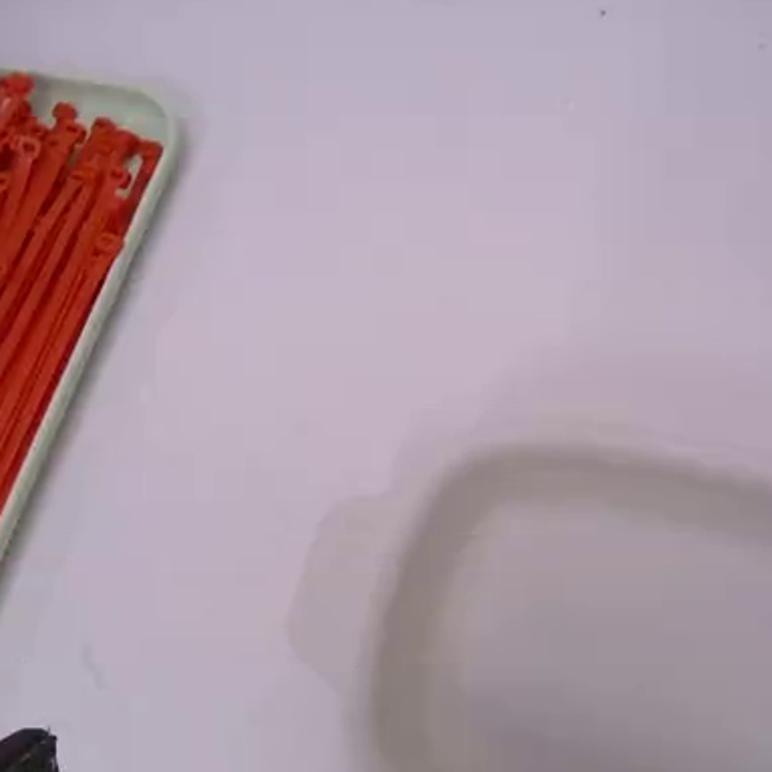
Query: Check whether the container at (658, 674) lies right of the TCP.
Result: Yes.
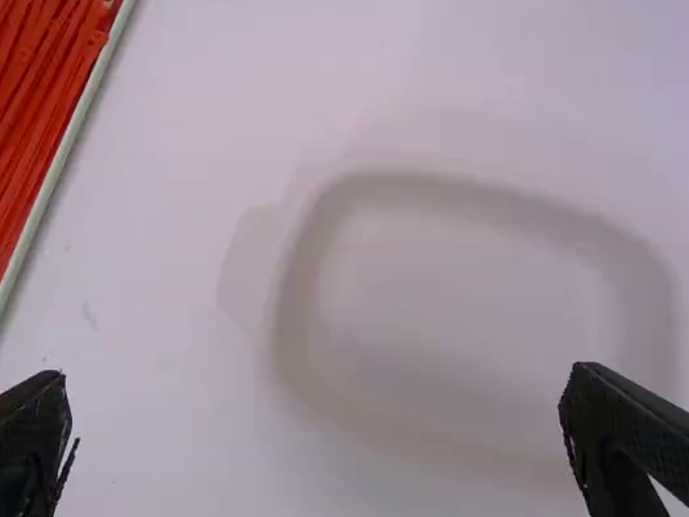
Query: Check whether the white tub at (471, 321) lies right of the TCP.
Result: Yes.
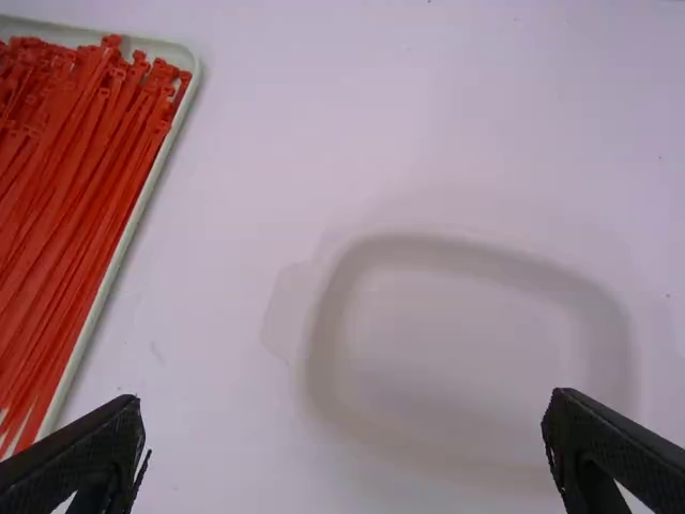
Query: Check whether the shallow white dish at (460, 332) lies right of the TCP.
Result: Yes.
